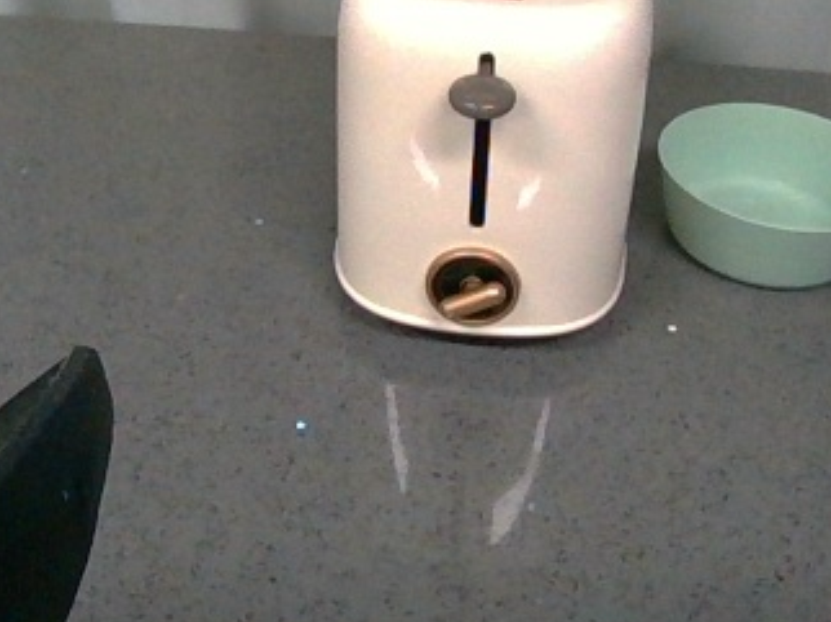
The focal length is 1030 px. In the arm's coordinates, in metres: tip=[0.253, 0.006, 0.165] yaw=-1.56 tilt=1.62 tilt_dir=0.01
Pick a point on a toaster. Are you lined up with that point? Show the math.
Toaster: at (494, 120)
Where the gripper would land if lowered straight down: below the picture
Error right in the picture ≈ 0.023 m
Error up in the picture ≈ 0.273 m
Picture right, in the arm's axes = (cos(yaw), sin(yaw)) = (cos(-1.56), sin(-1.56)) = (0.011, -1.000)
Picture up, in the arm's axes = (-sin(yaw), cos(yaw)) = (1.000, 0.011)
Move = error right × picture right + error up × picture up = 0.023 × (0.011, -1.000) + 0.273 × (1.000, 0.011) = (0.273, -0.020) m
Target = tip + move = (0.253, 0.006) + (0.273, -0.020) = (0.526, -0.014) m
Distance to move = √(0.273² + (-0.020)²) = 0.274 m
Lined up (within 0.02 m)? 0.274 ≥ 0.02, so no
